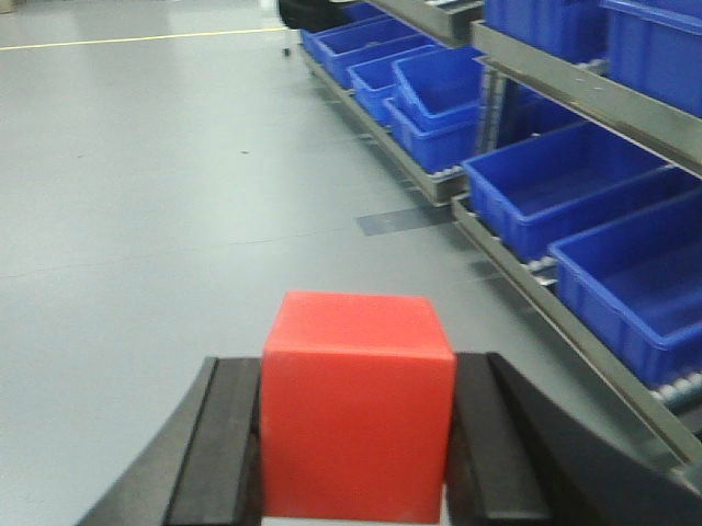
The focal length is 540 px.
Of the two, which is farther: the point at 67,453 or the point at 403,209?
the point at 403,209

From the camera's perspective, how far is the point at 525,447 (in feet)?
0.29

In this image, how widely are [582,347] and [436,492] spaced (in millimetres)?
1229

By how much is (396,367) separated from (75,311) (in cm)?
176.0

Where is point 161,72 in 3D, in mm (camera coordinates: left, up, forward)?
(1194, 1087, 3509)

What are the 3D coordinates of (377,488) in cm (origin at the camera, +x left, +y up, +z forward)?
(-0.5, -4.7, 10.5)

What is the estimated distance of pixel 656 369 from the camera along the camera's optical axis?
3.461 ft

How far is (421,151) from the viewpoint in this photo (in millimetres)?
1808

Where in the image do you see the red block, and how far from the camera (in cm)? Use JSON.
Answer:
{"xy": [357, 399], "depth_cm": 9.9}

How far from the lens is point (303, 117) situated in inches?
109.51

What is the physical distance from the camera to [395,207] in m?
2.11

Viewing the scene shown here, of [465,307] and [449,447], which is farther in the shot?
[465,307]

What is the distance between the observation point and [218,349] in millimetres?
1574

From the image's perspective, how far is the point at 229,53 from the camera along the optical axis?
384.3 centimetres

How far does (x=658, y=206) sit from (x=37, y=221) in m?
2.04

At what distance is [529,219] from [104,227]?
4.945ft

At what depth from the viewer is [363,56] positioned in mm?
2434

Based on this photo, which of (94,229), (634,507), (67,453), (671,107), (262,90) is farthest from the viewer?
(262,90)
